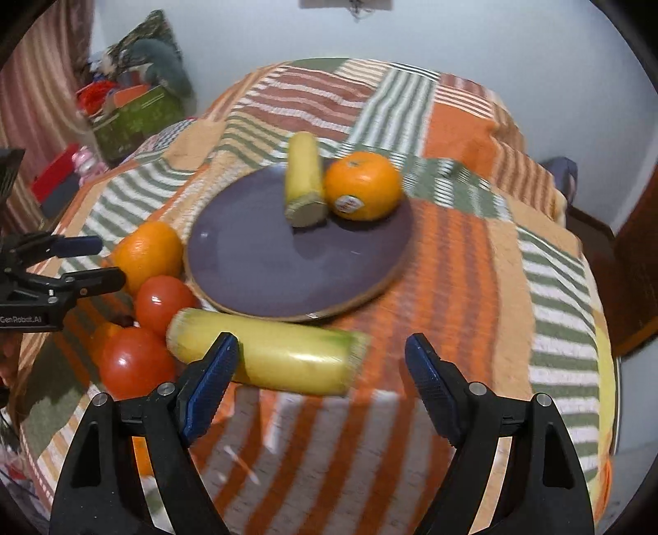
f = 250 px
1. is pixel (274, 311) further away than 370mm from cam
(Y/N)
N.
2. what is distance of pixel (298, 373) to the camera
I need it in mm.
110mm.
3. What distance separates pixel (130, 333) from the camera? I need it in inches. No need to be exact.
4in.
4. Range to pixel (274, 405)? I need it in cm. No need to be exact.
12cm.
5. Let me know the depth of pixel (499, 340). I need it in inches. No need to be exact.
5in.
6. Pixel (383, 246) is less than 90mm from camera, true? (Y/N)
N.
